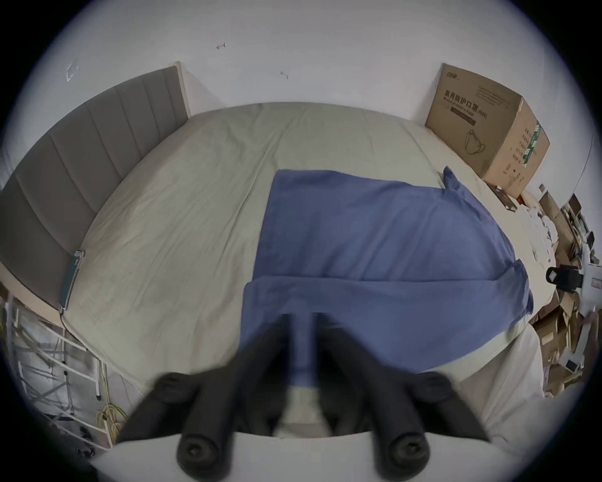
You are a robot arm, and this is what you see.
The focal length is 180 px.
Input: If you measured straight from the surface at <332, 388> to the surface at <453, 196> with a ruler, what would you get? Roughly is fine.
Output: 0.52 m
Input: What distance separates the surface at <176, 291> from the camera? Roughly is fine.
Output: 0.21 m
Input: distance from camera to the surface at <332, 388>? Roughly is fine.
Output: 0.06 m
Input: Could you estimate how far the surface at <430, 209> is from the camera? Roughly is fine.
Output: 0.32 m
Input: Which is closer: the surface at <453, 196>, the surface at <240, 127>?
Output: The surface at <453, 196>
